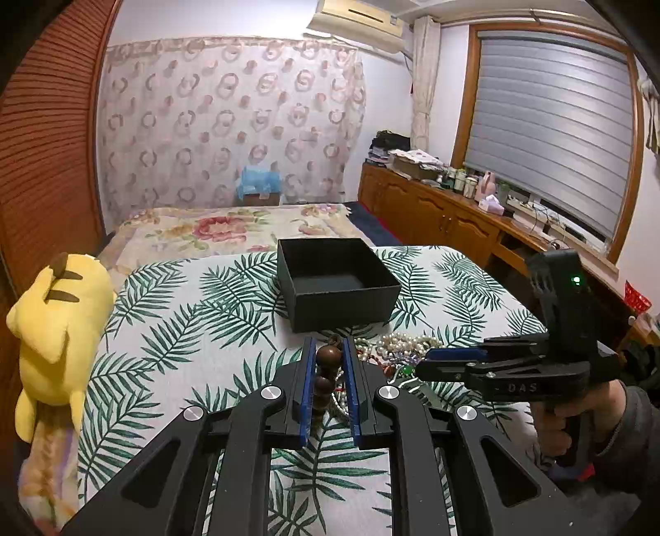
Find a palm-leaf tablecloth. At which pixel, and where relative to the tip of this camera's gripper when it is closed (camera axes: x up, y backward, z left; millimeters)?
(186,330), offset (-23, -127, 167)

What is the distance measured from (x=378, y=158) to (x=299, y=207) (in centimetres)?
113.2

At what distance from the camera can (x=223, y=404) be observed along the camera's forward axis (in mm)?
195

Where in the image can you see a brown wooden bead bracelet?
(326, 363)

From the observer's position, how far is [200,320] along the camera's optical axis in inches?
10.82

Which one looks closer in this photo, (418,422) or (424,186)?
(418,422)

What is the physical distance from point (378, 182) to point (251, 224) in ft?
4.461

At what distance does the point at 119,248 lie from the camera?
0.780 m

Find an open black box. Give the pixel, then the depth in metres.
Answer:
(336, 283), 0.376 metres

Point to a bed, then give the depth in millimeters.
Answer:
(223,227), 1158 millimeters

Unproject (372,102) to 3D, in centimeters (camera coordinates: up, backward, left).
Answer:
(167.9, -193.7, -40.2)

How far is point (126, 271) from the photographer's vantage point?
0.667 meters

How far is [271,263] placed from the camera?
397mm

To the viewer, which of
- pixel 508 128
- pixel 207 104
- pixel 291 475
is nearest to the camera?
pixel 291 475

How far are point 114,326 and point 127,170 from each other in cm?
204.4

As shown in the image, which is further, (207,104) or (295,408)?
(207,104)

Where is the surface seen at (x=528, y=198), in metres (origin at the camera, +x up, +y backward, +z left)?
(0.594, -1.335, -1.424)

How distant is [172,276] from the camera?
1.093 feet

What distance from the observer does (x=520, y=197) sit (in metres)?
1.391

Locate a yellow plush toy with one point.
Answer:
[58,330]

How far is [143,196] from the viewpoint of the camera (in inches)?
63.14

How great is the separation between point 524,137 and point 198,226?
2193 mm
